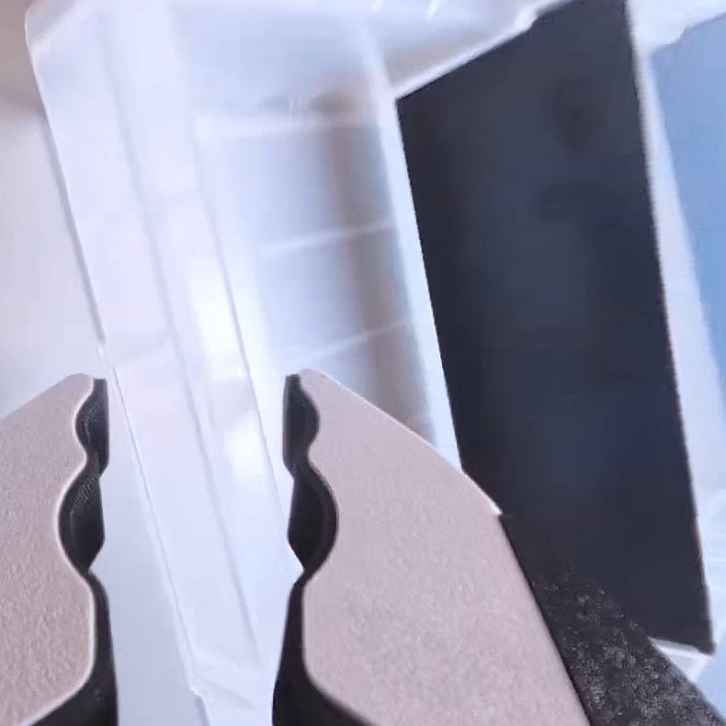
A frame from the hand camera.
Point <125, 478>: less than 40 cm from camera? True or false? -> true
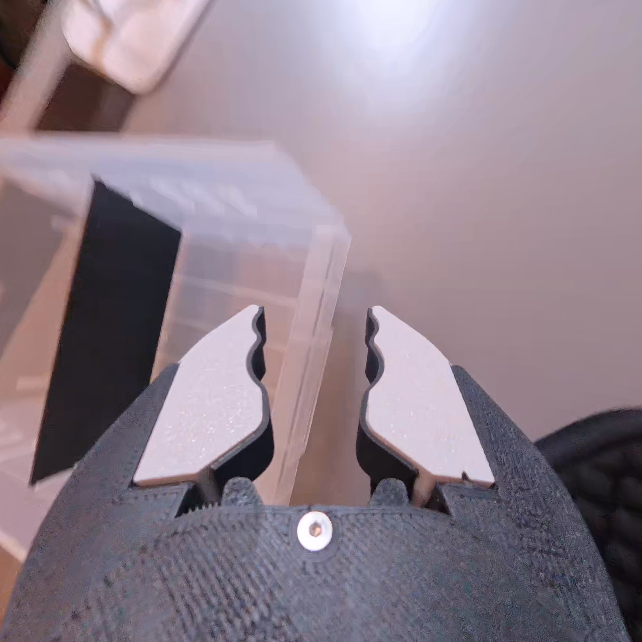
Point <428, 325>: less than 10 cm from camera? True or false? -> false
